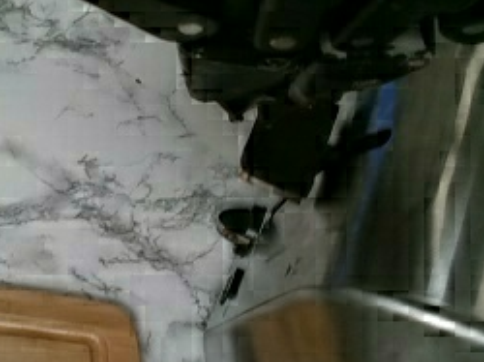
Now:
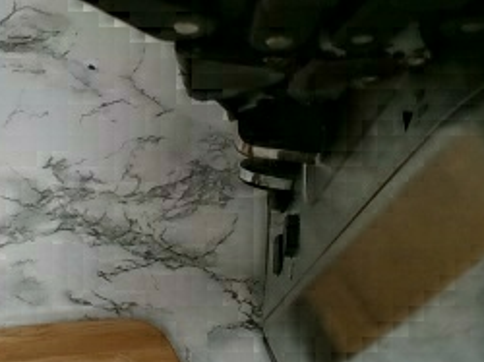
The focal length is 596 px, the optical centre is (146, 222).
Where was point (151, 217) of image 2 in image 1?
[152, 224]
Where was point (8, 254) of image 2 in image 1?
[36, 228]
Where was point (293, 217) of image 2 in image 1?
[239, 271]
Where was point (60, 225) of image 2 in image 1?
[80, 213]
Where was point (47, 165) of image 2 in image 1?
[81, 161]
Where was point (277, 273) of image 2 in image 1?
[221, 304]
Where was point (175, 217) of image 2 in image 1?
[170, 228]
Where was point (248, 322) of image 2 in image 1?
[201, 323]
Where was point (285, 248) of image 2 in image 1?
[228, 291]
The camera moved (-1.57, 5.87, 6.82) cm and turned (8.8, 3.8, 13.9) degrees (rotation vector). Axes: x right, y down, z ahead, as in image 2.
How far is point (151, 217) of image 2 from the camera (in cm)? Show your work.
In image 1: (152, 224)
Lens distortion: small
Corrected for the turn = (152, 224) rotated by (-8.8, -3.8, -13.9) degrees = (124, 319)
Disparity in y = 319 - 217 = 102 px
Pixels from centre = 319 - 222 = 97 px
Depth = (focal length * move down - pixels from centre * move ahead) / disparity = (596 * 5.87 - 97 * 6.82) / 102 = (3498.52 - 661.54) / 102 = 2836.98 / 102 = 27.8 cm
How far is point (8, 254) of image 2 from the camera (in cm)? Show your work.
In image 1: (36, 228)
Lens distortion: small
Corrected for the turn = (36, 228) rotated by (-8.8, -3.8, -13.9) degrees = (9, 353)
Disparity in y = 353 - 254 = 99 px
Pixels from centre = 353 - 222 = 131 px
Depth = (focal length * move down - pixels from centre * move ahead) / disparity = (596 * 5.87 - 131 * 6.82) / 99 = (3498.52 - 893.42) / 99 = 2605.1 / 99 = 26.3 cm
